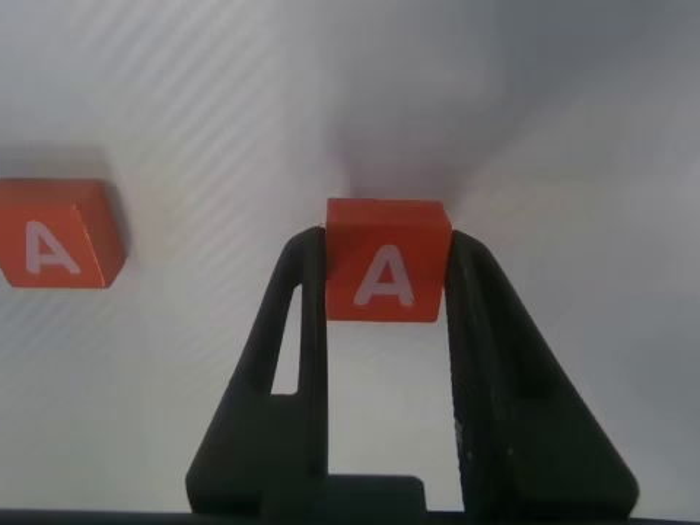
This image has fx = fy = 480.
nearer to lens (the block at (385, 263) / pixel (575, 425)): pixel (575, 425)
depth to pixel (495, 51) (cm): 11.5
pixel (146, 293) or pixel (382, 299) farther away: pixel (146, 293)
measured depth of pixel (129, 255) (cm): 14.9
